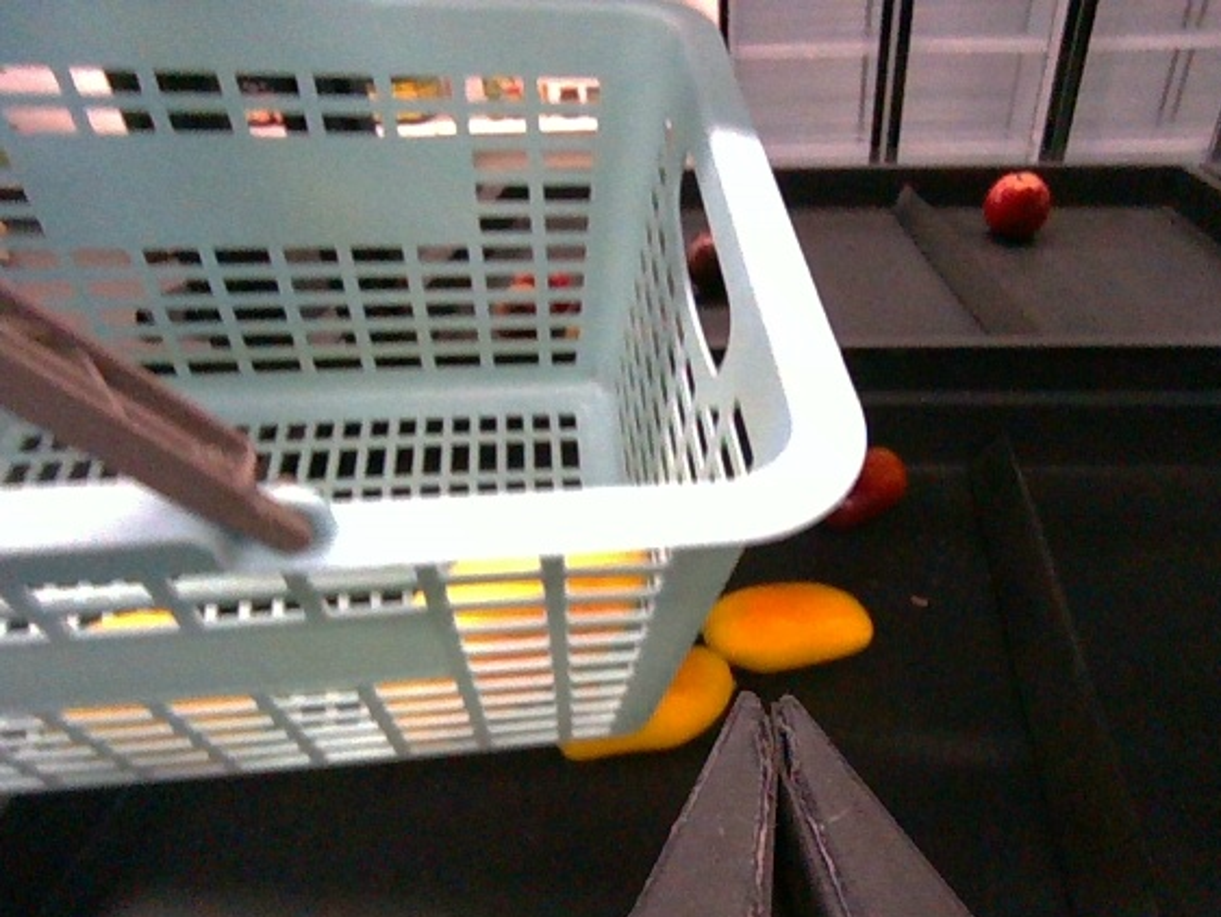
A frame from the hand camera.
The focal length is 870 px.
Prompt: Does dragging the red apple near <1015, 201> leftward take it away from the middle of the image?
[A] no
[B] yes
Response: [A] no

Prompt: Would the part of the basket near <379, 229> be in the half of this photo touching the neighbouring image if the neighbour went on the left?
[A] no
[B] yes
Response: [B] yes

